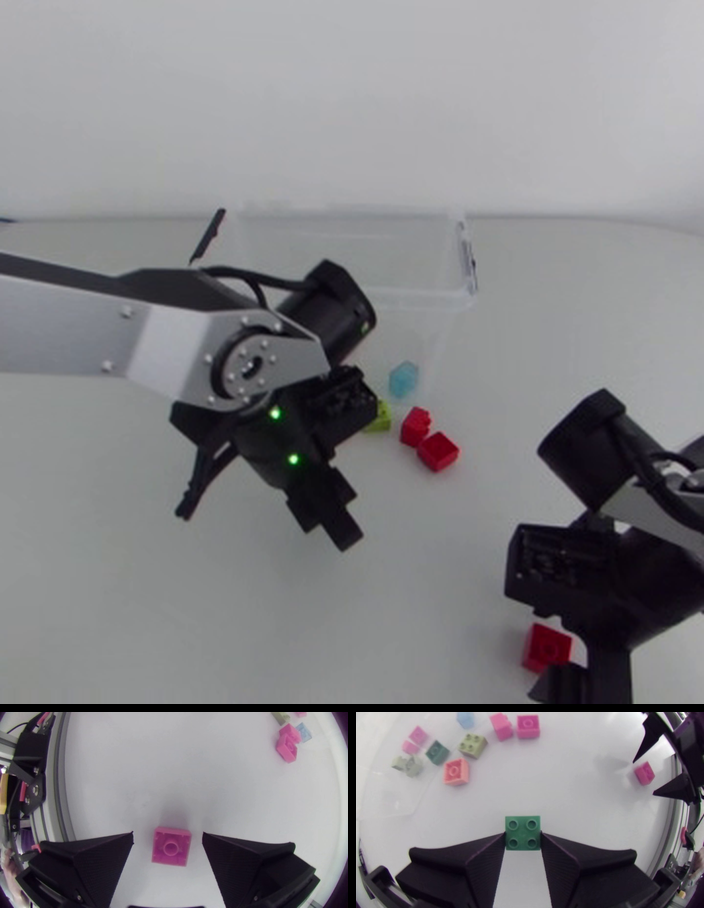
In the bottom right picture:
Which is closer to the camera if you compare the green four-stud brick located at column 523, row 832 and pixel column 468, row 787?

The green four-stud brick located at column 523, row 832.

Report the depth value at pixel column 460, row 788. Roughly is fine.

164 millimeters.

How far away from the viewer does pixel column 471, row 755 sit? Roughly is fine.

155 millimeters.

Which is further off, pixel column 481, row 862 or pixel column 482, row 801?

Pixel column 482, row 801.

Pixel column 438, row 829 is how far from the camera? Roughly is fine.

161 millimeters.

